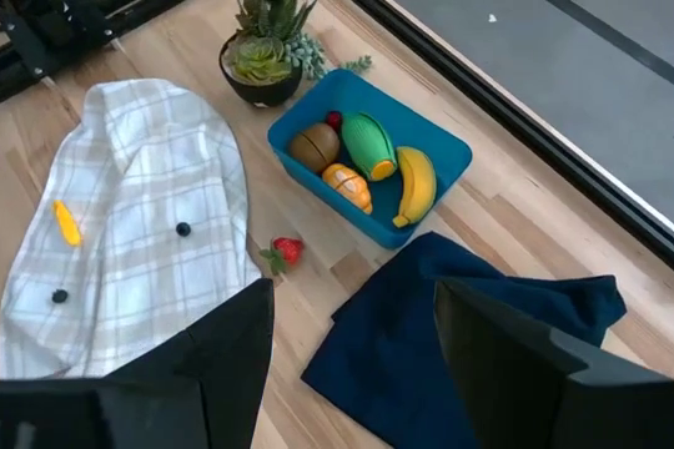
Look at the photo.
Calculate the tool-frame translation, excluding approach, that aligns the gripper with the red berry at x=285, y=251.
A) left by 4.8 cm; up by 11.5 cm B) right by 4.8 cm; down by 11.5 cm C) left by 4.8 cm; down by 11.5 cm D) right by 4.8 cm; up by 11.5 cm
C
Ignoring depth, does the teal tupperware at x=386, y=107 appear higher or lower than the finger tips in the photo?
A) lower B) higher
B
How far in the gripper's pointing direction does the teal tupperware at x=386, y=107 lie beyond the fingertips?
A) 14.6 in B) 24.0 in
A
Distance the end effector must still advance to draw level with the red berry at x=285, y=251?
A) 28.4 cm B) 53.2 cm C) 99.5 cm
A
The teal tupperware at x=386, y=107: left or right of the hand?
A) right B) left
A
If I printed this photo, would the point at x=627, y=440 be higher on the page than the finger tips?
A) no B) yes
A
